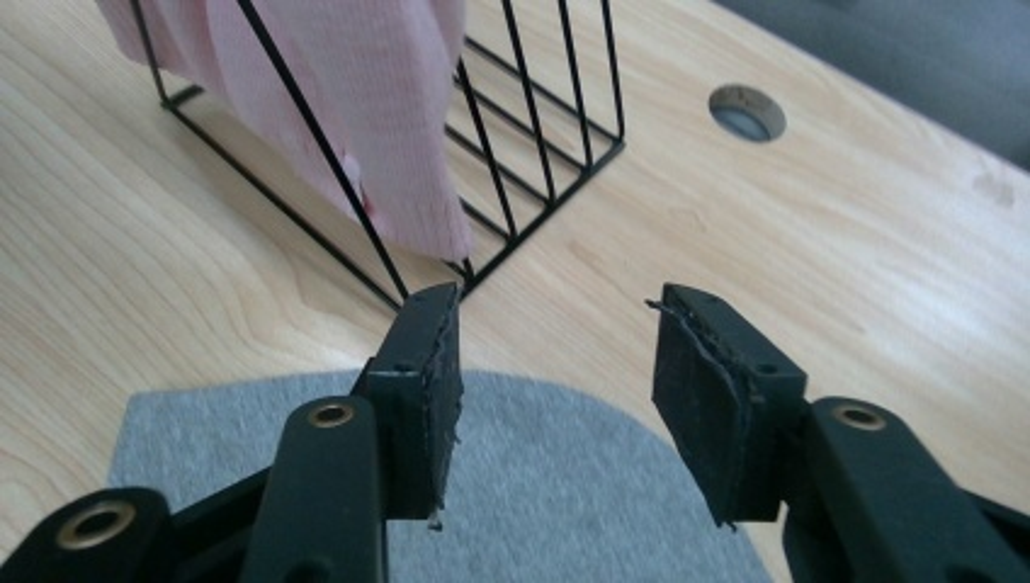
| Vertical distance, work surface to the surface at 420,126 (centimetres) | 8.6 |
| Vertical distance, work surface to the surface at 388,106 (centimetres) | 9.4 |
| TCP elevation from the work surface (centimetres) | 11.7 |
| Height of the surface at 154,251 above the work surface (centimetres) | 0.0 |
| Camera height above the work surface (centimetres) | 21.8 |
